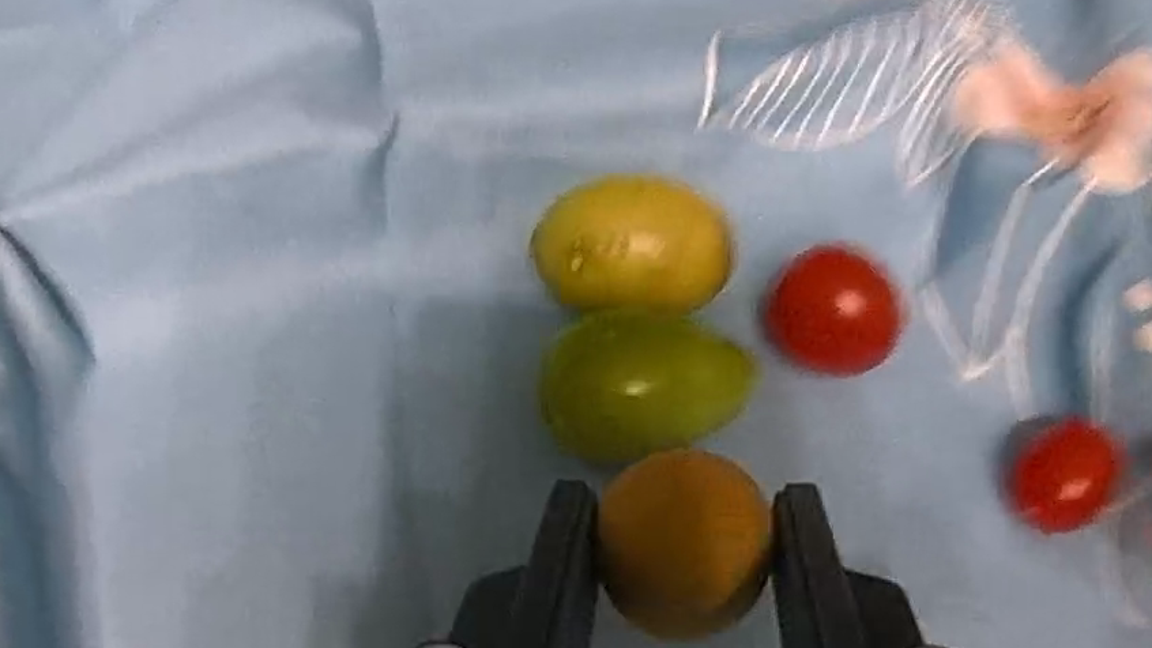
Q1. Give your best guess for how wide the orange fruit located at (681,546) is. No need to be exact.
A1. about 2 cm

Q2. What's the camera depth reading for the blue cloth located at (217,93)? No need to be exact.
A2. about 19 cm

Q3. Which is farther away in this picture, the orange fruit located at (681,546) or the yellow lemon located at (629,240)?
A3. the yellow lemon

